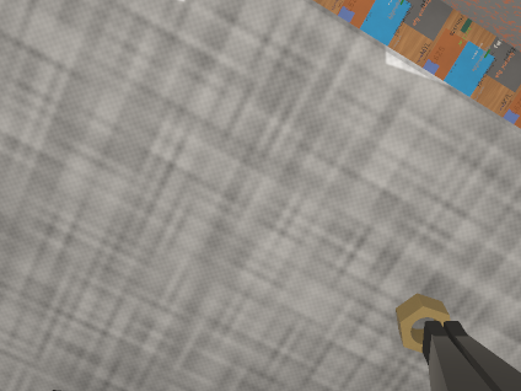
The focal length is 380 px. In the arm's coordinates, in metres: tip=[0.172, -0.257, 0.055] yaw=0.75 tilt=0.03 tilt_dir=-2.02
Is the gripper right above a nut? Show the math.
Nut: at (415, 311)
Where the gripper would land: (415, 284)
Offset right in the image ≈ -0.002 m
Offset up in the image ≈ -0.006 m
Image right, in the arm's axes = (cos(yaw), sin(yaw)) = (cos(0.75), sin(0.75)) = (0.732, 0.682)
Image up, in the arm's axes = (-sin(yaw), cos(yaw)) = (-0.682, 0.732)
Move = offset right × image right + offset up × image up = -0.002 × (0.732, 0.682) + (-0.006) × (-0.682, 0.732) = (0.003, -0.006) m
Target = tip + move = (0.172, -0.257) + (0.003, -0.006) = (0.175, -0.263) m
Distance to move = √(0.003² + (-0.006)²) = 0.007 m
Lined up (within 0.02 m)? 0.007 < 0.02, so yes
